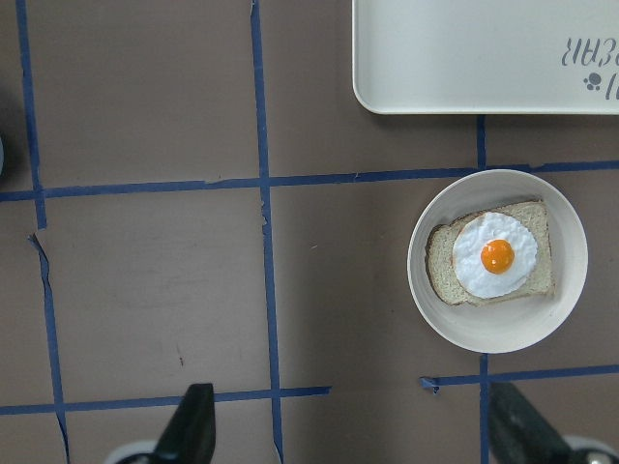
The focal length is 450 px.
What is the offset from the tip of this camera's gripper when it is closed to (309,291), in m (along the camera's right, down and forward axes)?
(-0.015, 0.007, 0.340)

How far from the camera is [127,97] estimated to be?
1.555 ft

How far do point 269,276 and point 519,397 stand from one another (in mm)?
381

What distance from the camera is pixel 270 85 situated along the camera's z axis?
1.573 ft

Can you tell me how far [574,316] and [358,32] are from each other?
1.321 ft

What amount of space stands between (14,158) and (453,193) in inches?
18.41

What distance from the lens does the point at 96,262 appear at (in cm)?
48.7

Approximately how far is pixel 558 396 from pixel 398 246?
26.2cm

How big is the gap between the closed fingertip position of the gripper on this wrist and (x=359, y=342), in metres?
0.356

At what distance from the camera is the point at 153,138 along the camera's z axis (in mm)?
479

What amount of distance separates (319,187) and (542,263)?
25.7 centimetres

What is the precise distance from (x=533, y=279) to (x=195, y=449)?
458 mm

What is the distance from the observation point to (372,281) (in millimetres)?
502

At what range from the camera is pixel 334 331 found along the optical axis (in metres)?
0.505

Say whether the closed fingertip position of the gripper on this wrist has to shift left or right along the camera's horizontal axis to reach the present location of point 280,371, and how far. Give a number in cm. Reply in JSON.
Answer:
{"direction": "left", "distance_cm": 4.9}

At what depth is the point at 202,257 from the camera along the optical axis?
1.613ft

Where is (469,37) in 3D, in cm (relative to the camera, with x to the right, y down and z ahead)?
(16.9, -21.2, 48.2)

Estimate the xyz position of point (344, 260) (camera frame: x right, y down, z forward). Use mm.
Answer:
(36, 30, 499)

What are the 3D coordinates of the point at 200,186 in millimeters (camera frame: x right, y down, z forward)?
(-121, -52, 485)

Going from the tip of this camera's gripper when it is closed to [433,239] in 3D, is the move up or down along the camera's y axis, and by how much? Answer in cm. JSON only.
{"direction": "up", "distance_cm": 5.2}

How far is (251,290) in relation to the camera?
1.631ft

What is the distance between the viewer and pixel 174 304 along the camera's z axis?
1.622 ft
